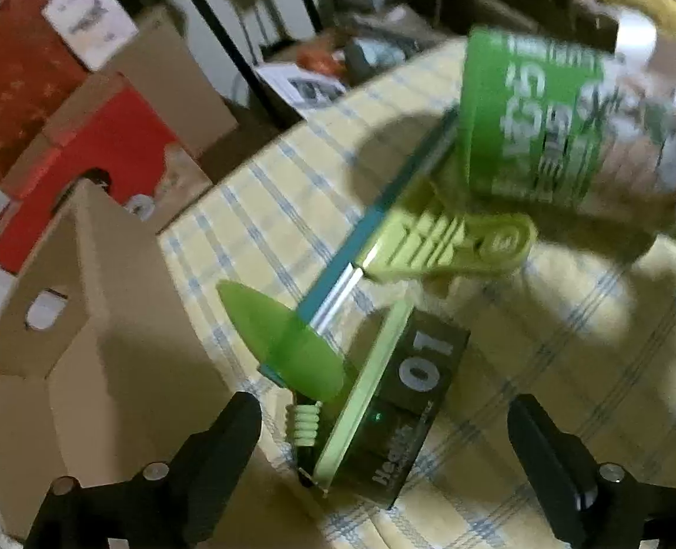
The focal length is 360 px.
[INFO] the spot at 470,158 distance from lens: 15.9cm
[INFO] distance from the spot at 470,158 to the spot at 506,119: 2.7cm
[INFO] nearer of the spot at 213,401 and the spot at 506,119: the spot at 506,119
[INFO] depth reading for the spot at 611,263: 17.4cm
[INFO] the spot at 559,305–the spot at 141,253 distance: 26.9cm
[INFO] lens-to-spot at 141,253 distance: 23.0cm
